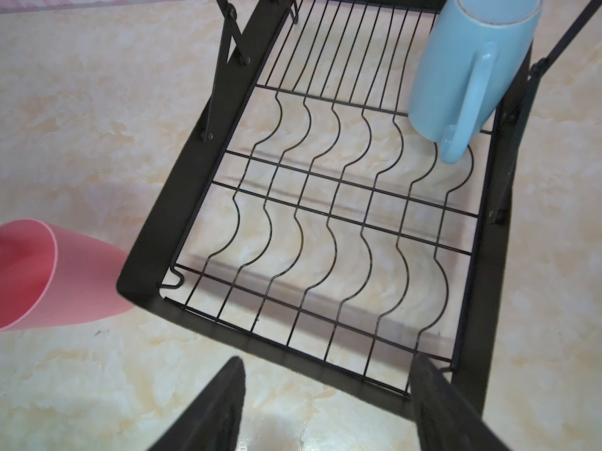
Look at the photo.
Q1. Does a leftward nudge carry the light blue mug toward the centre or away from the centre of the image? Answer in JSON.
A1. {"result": "toward the centre"}

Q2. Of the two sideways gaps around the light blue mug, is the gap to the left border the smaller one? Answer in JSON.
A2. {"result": "no"}

